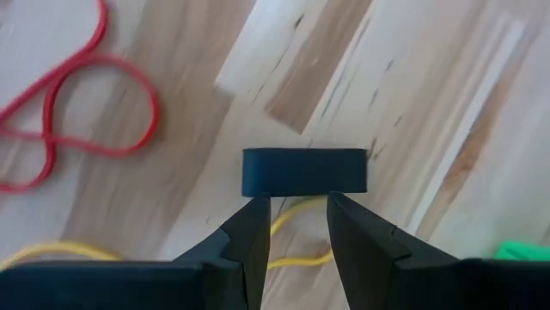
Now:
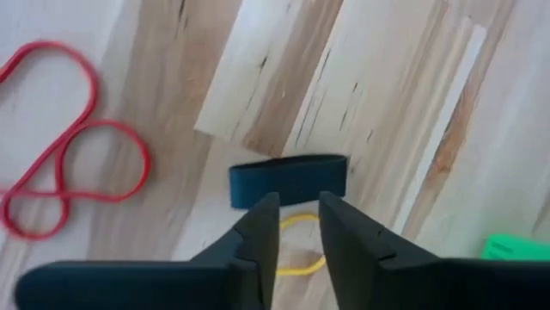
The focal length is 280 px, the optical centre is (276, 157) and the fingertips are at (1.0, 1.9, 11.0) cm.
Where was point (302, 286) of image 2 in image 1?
[309, 278]
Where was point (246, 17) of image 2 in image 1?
out of view
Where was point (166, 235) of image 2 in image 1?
[166, 204]
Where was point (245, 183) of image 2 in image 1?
[259, 166]
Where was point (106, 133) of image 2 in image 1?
[111, 75]
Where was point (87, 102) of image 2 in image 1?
[94, 32]
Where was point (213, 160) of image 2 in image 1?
[231, 123]
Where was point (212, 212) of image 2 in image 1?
[220, 188]
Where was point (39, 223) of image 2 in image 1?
[15, 171]
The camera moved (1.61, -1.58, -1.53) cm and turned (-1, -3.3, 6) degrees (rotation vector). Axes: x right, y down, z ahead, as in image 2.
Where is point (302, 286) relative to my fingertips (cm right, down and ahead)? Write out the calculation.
Same point in image 1: (309, 278)
Lens distortion: small
With the camera's turn undone = (309, 278) rotated by (1, 3.3, -6) degrees = (337, 268)
Disparity in x = 337 - 302 = 35 px
Pixels from centre = 337 - 276 = 61 px
Depth = (focal length * move right - pixels from centre * move ahead) / disparity = (280 * 1.61 - 61 * (-1.53)) / 35 = (450.8 - (-93.33)) / 35 = 544.13 / 35 = 15.5 cm
Right of the camera = (x - centre x) * depth / focal length = (302 - 276) * 15.5 / 280 = 1.4 cm
Down from the camera = (y - centre y) * depth / focal length = (286 - 157) * 15.5 / 280 = 7.1 cm
Offset = (right, down, depth) - fingertips = (1.4, 7.1, 15.5) - (1.0, 1.9, 11.0) = (0.4, 5.2, 4.5) cm
Between the fingers? no
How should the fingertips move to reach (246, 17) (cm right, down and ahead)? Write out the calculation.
Same point in image 1: out of view, so can't triangulate
Depth ~ 12.6 cm
Right of the camera = (x - centre x) * depth / focal length = (246 - 276) * 12.6 / 280 = -1.4 cm
Down from the camera = (y - centre y) * depth / focal length = (17 - 157) * 12.6 / 280 = -6.3 cm
Offset = (right, down, depth) - fingertips = (-1.4, -6.3, 12.6) - (1.0, 1.9, 11.0) = (-2.4, -8.2, 1.6) cm
Between the fingers? no
